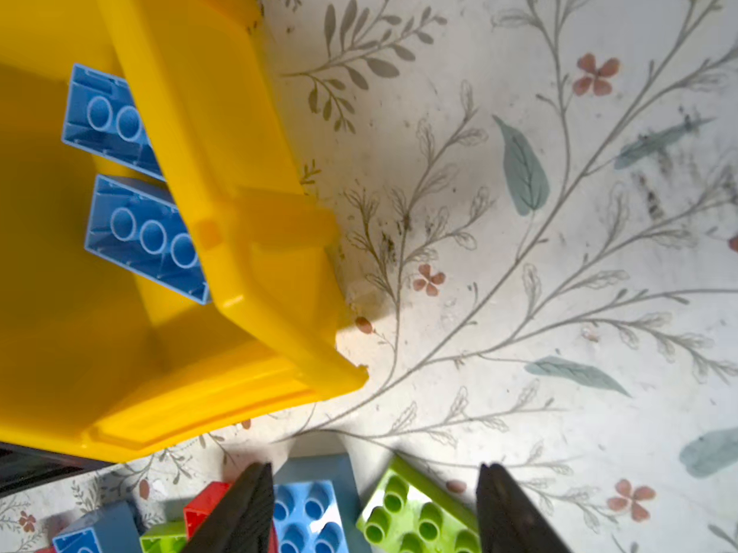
Assuming grippers parked at each side edge of the image and the closer one picks things up, will the left gripper pick up the yellow plastic bin seen at (70, 359)? Answer: yes
Swinging the camera right or left would put the yellow plastic bin seen at (70, 359) closer to the centre of view. Which is it? Answer: left
